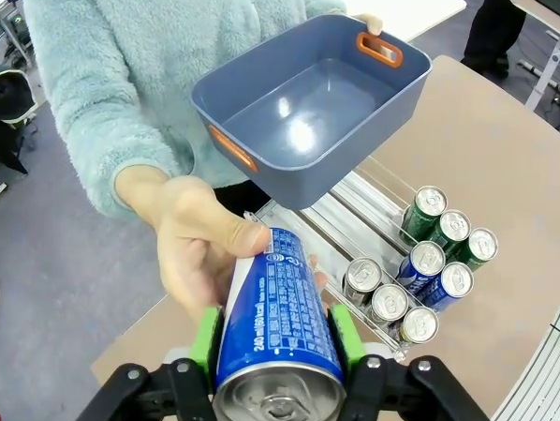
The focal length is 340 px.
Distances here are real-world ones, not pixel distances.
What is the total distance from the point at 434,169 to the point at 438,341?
0.352 metres

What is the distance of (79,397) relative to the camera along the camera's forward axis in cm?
129.2

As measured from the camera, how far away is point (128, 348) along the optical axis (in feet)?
1.831

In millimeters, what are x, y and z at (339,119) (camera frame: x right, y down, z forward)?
(83, -127, 455)

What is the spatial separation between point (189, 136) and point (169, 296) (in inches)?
11.69

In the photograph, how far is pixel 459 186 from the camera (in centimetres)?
63.7

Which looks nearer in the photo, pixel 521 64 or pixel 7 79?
pixel 7 79

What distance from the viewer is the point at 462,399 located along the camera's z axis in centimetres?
7.9

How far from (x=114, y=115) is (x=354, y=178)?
18.45 inches

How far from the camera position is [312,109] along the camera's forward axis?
469mm

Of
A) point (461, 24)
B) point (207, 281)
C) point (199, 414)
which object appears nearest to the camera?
point (199, 414)

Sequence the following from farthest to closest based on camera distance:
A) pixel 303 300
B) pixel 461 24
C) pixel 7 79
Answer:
pixel 461 24, pixel 7 79, pixel 303 300

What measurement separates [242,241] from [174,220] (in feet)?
0.194

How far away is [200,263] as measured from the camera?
217 millimetres

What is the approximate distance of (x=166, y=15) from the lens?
391mm

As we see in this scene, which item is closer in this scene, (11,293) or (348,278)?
(348,278)

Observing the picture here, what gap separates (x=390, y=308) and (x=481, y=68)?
224.0 centimetres

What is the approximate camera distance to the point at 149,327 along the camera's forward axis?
57.4 cm

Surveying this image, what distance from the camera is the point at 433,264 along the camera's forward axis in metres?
0.434

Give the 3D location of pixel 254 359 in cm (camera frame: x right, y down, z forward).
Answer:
(-0.8, 4.7, 10.0)

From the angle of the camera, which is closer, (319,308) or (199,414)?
(199,414)

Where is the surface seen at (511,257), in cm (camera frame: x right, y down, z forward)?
(46.1, 9.0, 55.5)

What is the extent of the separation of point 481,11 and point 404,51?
6.272ft
